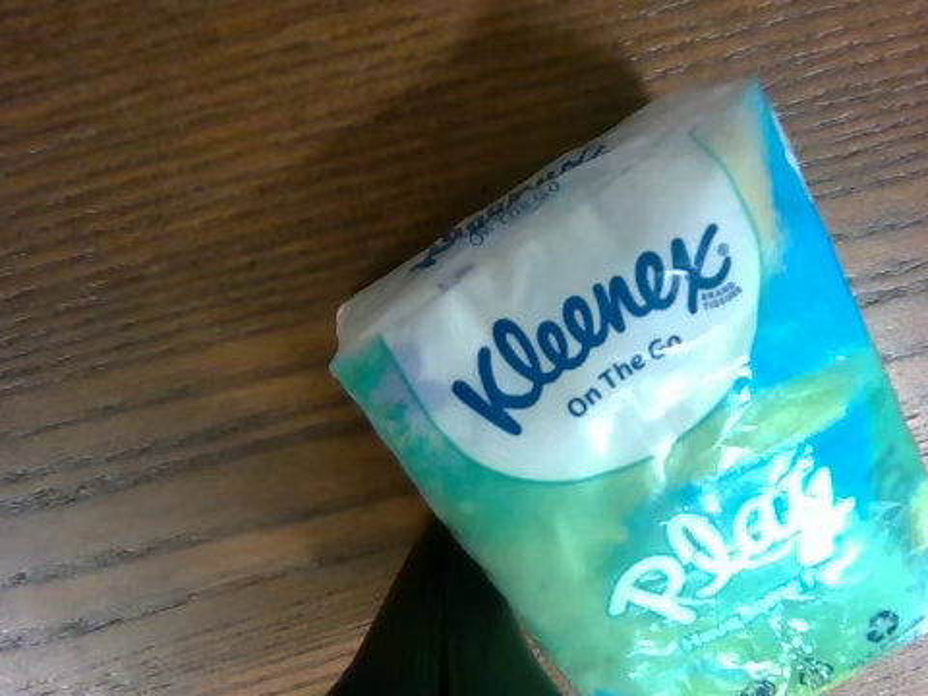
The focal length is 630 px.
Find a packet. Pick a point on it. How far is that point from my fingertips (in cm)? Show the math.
Where the fingertips would meet: pixel (444, 571), depth ≈ 9.5 cm
Packet: pixel (609, 366), depth ≈ 6.3 cm
Ahead = object depth − fingertip depth = 6.3 − 9.5 = -3.2 cm
Right of the fingertips ≈ 1.7 cm
Down from the fingertips ≈ -3.2 cm
Distance = √(ahead² + right² + down²) = √((-3.2)² + 1.7² + (-3.2)²) = 4.8 cm
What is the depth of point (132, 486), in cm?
8.9
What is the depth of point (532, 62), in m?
0.08
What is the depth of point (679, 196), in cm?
6.1
